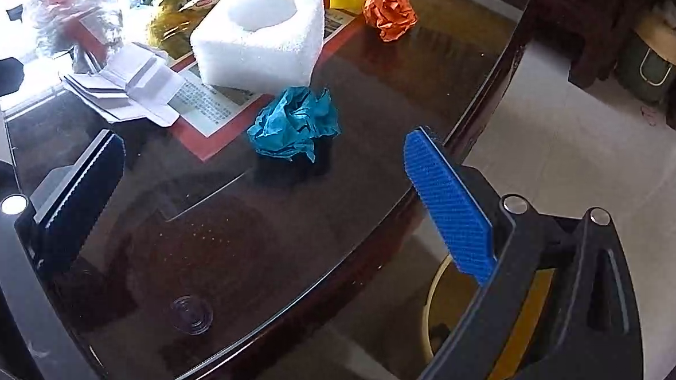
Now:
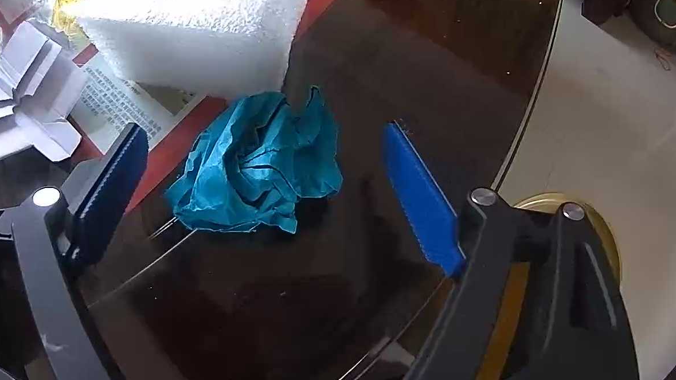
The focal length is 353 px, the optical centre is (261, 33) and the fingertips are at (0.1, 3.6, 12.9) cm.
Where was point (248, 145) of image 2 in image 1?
[293, 106]
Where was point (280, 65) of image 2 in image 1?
[308, 78]
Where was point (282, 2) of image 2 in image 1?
[311, 43]
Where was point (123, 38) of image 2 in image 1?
[220, 54]
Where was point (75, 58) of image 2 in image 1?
[171, 68]
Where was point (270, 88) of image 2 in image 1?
[304, 85]
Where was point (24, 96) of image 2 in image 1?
[135, 88]
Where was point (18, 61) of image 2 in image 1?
[128, 66]
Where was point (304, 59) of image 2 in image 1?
[317, 81]
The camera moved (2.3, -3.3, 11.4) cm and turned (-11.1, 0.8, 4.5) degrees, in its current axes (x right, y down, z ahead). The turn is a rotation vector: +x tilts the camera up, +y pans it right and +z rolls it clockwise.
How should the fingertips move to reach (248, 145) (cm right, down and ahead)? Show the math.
In image 1: (293, 106)
Lens distortion: small
With the camera's turn undone = (293, 106) rotated by (11.1, -0.8, -4.5) degrees = (290, 34)
Shift in y = 34 - 145 = -111 px
Pixels from centre = 34 - 33 = 1 px
Depth = (focal length * move down - pixels from centre * move ahead) / shift = (353 * (-3.3) - 1 * 11.4) / (-111) = (-1164.9 - 11.4) / (-111) = -1176.3 / (-111) = 10.6 cm
Right of the camera ≈ -0.4 cm
Down from the camera ≈ 3.5 cm
From the fingertips = (right, down, depth) - fingertips = (-0.4, 3.5, 10.6) - (0.1, 3.6, 12.9) = (-0.5, -0.1, -2.3) cm
Between the fingers? yes
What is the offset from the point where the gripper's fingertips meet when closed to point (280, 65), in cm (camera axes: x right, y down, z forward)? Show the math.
In image 1: (308, 78)
Lens distortion: small
With the camera's turn undone = (308, 78) rotated by (11.1, -0.8, -4.5) degrees = (303, 6)
Shift in y = 6 - 65 = -59 px
Pixels from centre = 6 - 33 = -27 px
Depth = (focal length * move down - pixels from centre * move ahead) / shift = (353 * (-3.3) - (-27) * 11.4) / (-59) = (-1164.9 - (-307.8)) / (-59) = -857.1 / (-59) = 14.5 cm
Right of the camera = (x - centre x) * depth / focal length = (280 - 261) * 14.5 / 353 = 0.8 cm
Down from the camera = (y - centre y) * depth / focal length = (65 - 33) * 14.5 / 353 = 1.3 cm
From the fingertips = (right, down, depth) - fingertips = (0.8, 1.3, 14.5) - (0.1, 3.6, 12.9) = (0.7, -2.3, 1.6) cm
Between the fingers? no
